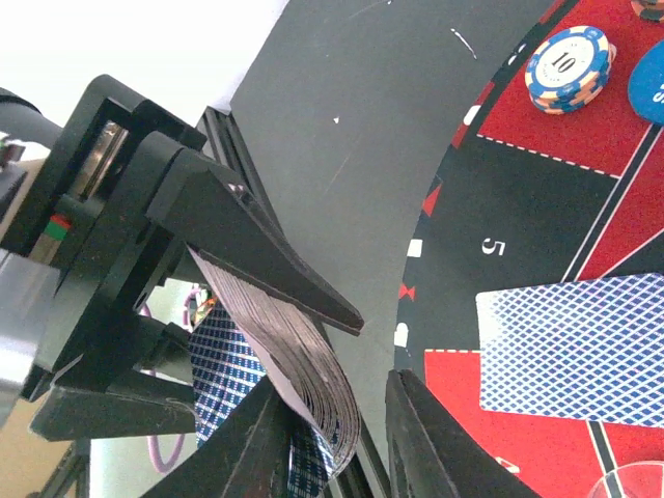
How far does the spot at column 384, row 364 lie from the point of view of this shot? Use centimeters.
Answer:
27.0
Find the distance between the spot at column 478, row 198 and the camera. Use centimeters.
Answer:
24.7
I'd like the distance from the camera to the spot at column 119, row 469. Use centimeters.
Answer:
55.0
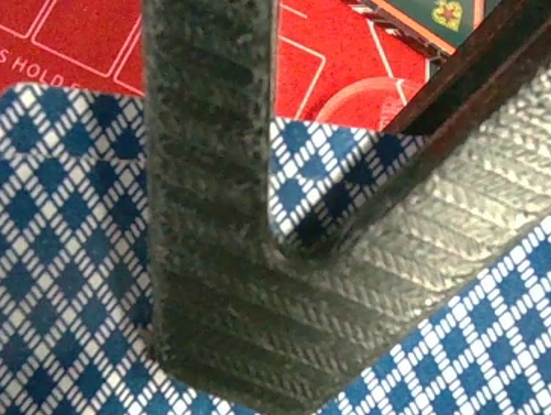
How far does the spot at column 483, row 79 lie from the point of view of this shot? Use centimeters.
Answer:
6.4
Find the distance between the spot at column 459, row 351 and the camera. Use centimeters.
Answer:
5.3
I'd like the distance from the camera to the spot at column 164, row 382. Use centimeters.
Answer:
5.4
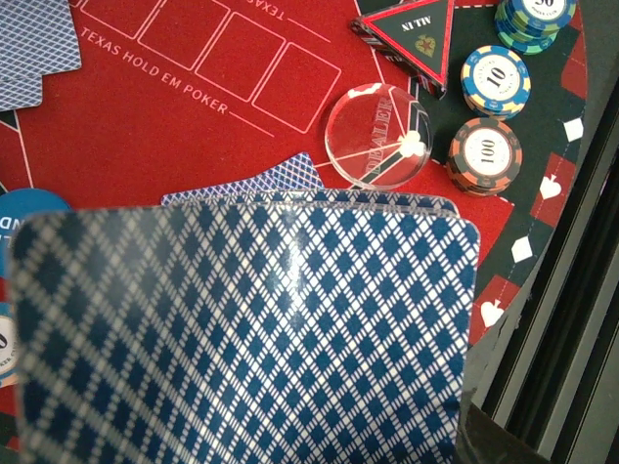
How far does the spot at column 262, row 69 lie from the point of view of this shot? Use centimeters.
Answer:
22.2
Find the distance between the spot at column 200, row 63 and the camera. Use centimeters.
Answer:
21.9
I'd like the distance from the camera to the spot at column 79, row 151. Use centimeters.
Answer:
20.7
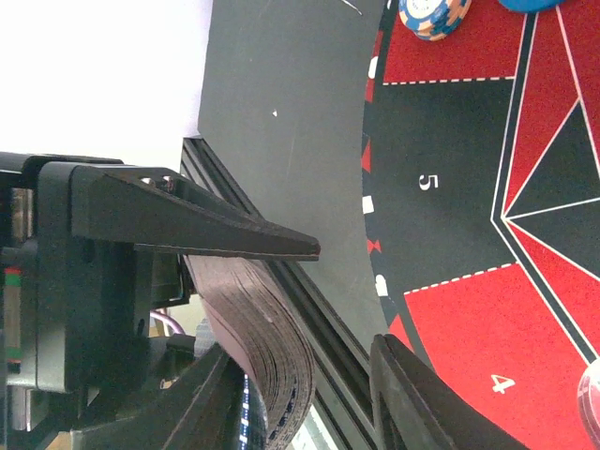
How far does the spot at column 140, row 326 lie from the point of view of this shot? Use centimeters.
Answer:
16.1
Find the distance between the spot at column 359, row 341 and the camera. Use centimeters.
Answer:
28.4
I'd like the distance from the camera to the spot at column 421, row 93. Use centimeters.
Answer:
21.9
